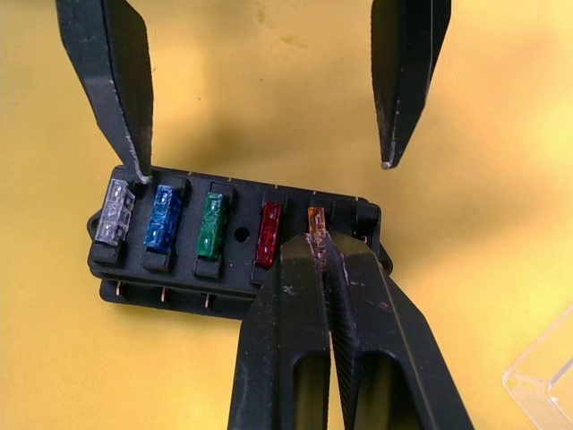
- What depth does the camera see the point at 469,170 at in cm?
- 15.0 centimetres.
- What depth does the camera see the point at 242,237 at in cm?
- 11.3 centimetres.
- What depth does the camera see the orange fuse seen at 315,219 at in cm?
- 10.5 centimetres.
